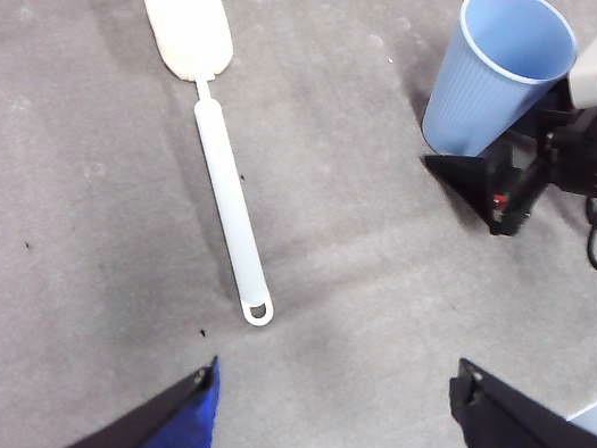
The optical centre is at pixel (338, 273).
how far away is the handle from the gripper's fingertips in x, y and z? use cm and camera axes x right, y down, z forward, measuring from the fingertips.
(-5.4, -0.4, 21.2)
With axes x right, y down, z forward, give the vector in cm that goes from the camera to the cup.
(13.5, -17.4, 39.9)
